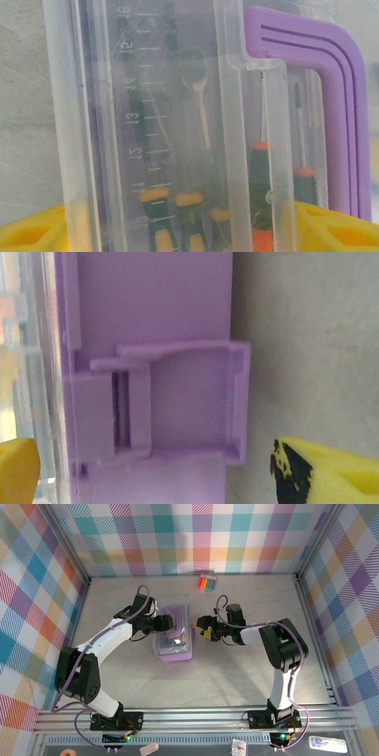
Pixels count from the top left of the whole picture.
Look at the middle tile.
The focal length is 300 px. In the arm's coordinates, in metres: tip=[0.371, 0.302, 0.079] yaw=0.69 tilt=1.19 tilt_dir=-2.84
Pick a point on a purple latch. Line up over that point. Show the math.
Purple latch: pixel (160, 400)
Spot straight below the gripper: (301, 421)
Gap right in the image ≈ -0.016 m
Gap up in the image ≈ 0.011 m
Image right, in the arm's axes = (cos(yaw), sin(yaw)) = (cos(0.69), sin(0.69)) = (0.771, 0.637)
Image up, in the arm's axes = (-sin(yaw), cos(yaw)) = (-0.637, 0.771)
Move = gap right * image right + gap up * image up = -0.016 * (0.771, 0.637) + 0.011 * (-0.637, 0.771) = (-0.019, -0.002) m
Goal = tip + move = (0.371, 0.302) + (-0.019, -0.002) = (0.352, 0.300) m
Length of the move = sqrt((-0.019)^2 + (-0.002)^2) = 0.019 m
Lined up already (within 0.02 m)? 0.019 < 0.02, so yes
